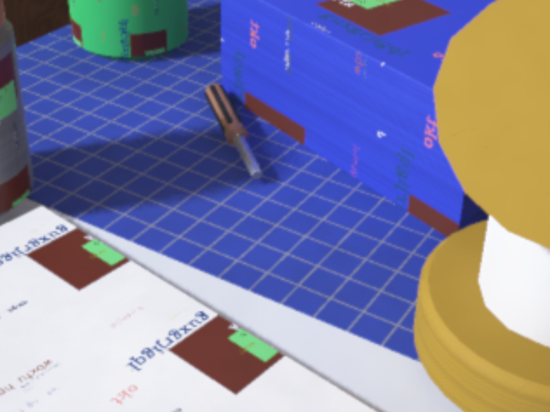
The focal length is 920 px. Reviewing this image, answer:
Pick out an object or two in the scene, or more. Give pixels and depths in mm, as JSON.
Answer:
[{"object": "screwdriver", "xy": [232, 126], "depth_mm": 595}]

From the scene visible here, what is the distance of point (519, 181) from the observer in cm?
34.8

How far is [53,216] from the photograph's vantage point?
51.7cm

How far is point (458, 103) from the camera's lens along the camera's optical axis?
350mm

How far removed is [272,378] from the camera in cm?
41.8

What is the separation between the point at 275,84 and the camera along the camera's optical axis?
60.3 centimetres

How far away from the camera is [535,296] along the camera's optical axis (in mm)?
390

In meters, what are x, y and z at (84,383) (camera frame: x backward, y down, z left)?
(-0.416, 0.076, 0.081)

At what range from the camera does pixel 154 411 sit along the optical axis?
40.2 centimetres

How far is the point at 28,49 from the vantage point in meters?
0.711

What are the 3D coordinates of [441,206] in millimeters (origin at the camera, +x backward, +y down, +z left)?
(-515, 0, -94)
